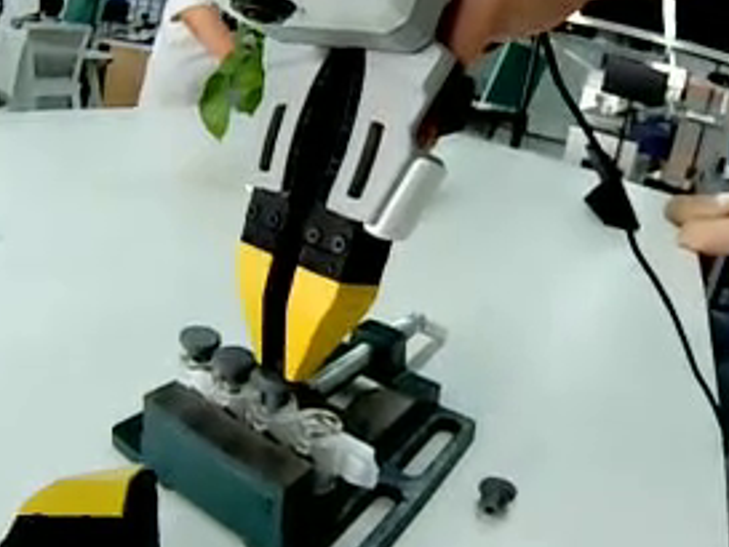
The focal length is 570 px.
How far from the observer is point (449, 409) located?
0.324m

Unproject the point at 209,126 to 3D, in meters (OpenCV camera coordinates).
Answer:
(-0.197, -0.178, 0.673)

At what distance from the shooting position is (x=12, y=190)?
1.781 ft

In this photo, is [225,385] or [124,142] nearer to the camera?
[225,385]

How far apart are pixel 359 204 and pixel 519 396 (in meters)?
0.224

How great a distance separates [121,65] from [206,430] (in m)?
4.652

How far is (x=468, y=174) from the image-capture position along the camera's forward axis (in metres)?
1.154

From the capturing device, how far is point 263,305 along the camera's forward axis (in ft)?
0.728

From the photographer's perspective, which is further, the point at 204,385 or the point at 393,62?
the point at 204,385

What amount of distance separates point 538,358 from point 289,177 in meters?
0.284

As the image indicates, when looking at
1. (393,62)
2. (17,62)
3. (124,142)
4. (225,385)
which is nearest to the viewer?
(393,62)

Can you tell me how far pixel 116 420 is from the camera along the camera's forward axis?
0.884ft

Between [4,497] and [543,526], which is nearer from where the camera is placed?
[4,497]

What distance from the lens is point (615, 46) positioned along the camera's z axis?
16.222ft

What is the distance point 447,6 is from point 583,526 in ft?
0.812

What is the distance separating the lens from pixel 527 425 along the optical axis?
334 millimetres

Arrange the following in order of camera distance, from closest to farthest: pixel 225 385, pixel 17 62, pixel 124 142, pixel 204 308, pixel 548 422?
pixel 225 385 < pixel 548 422 < pixel 204 308 < pixel 124 142 < pixel 17 62

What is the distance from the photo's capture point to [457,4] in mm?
192

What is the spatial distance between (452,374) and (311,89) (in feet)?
0.777

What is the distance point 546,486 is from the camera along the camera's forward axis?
0.911 feet

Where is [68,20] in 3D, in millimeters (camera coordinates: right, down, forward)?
(-2134, -1682, 3274)

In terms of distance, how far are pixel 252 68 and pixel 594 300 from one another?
1.609 ft

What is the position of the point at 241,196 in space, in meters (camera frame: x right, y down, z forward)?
(-0.154, -0.094, 0.690)
